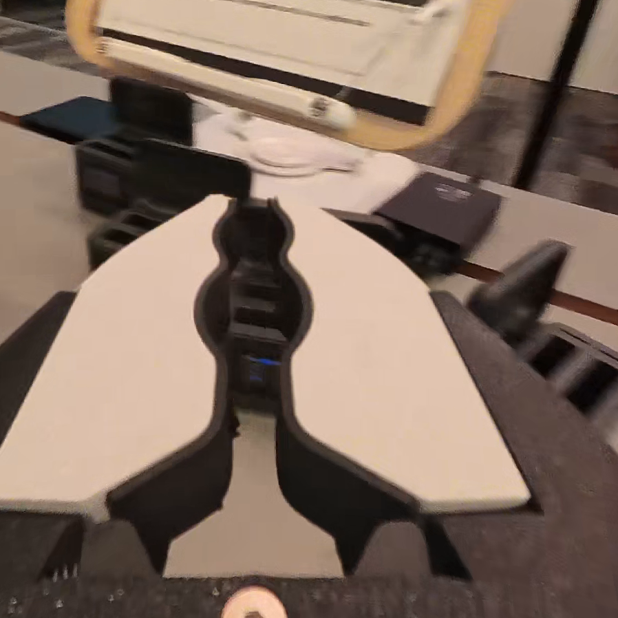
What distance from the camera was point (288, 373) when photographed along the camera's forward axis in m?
0.08

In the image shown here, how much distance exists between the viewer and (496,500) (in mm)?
70

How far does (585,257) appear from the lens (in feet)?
1.44

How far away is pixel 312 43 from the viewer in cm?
33.8

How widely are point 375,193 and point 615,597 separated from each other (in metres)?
0.43

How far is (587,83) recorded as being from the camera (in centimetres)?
351.3

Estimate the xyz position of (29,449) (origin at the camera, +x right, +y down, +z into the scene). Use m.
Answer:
(-0.035, 0.017, 0.069)

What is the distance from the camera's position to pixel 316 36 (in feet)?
1.10

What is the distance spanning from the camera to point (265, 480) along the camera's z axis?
25.0 cm

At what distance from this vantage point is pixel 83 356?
0.266ft

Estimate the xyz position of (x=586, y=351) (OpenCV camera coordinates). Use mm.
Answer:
(123, 16, 269)

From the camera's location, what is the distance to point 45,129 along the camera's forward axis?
518 mm

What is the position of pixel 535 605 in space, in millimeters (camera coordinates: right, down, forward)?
(22, 28, 61)
